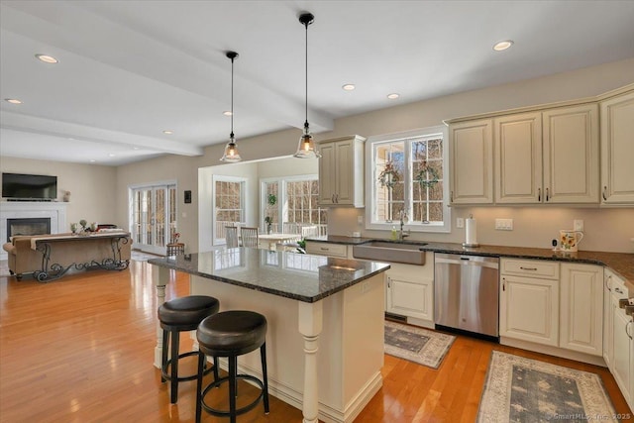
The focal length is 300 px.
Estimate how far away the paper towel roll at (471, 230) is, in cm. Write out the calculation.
Opposite edges: (470, 217), (471, 246)
True size ≈ 33.1 cm
Size in pixels = √((471 − 470)² + (246 − 217)²) = 29 px
Distance = focal length × true size / size in pixels = 300 × 33.1 / 29 = 342.4 cm
